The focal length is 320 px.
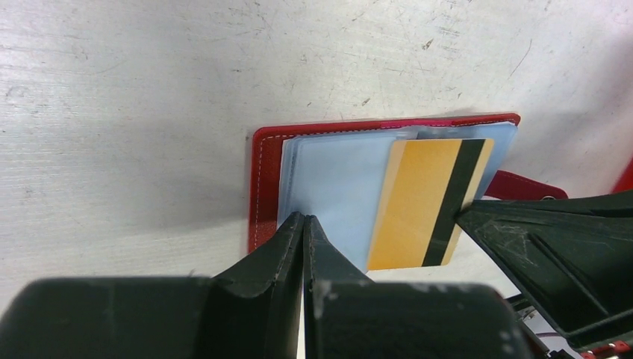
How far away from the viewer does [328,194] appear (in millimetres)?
152

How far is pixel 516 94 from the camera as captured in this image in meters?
0.18

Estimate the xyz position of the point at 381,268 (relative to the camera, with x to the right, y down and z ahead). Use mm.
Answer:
(41, 51, 196)

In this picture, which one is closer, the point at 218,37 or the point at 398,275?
the point at 218,37

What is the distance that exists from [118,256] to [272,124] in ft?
0.28

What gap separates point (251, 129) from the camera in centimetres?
12.3

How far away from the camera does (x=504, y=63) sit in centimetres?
15.9

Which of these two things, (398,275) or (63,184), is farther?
(398,275)

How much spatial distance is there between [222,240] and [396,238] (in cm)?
9.6

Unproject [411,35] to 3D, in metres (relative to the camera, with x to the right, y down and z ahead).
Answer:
(0.038, -0.058, 0.127)

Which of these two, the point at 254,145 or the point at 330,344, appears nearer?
the point at 330,344

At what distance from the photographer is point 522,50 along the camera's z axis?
0.16 meters

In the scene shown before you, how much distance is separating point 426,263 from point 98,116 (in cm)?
18.4

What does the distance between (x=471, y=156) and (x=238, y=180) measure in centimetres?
11.4

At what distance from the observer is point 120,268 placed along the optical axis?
138 mm

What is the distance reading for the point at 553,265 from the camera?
167mm

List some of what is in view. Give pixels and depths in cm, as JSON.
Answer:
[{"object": "open card holder", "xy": [263, 186], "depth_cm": 14.0}, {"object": "pale blue layers", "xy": [335, 186], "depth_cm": 15.1}]

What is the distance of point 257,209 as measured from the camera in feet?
0.48
